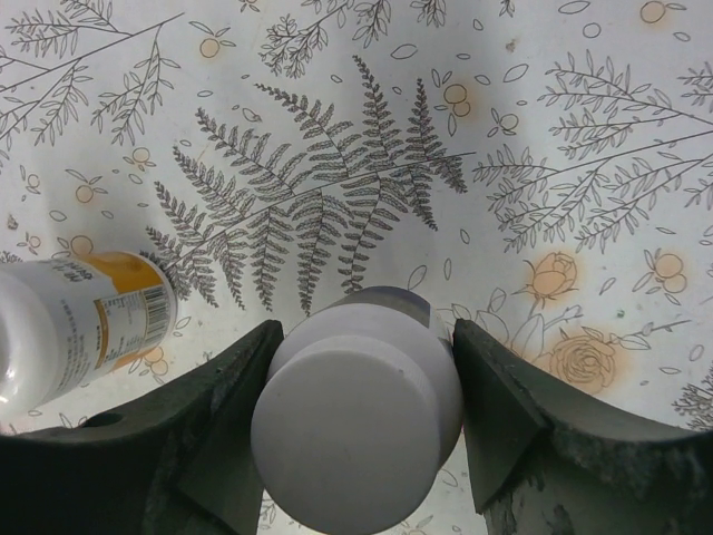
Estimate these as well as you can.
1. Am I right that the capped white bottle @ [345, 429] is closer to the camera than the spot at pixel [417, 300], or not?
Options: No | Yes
Yes
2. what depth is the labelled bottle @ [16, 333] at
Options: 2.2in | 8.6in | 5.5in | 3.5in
5.5in
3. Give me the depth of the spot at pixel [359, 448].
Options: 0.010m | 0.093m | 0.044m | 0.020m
0.093m
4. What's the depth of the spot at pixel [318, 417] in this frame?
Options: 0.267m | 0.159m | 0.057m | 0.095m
0.095m
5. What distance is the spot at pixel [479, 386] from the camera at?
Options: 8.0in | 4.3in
4.3in
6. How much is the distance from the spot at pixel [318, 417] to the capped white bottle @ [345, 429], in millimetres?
6mm
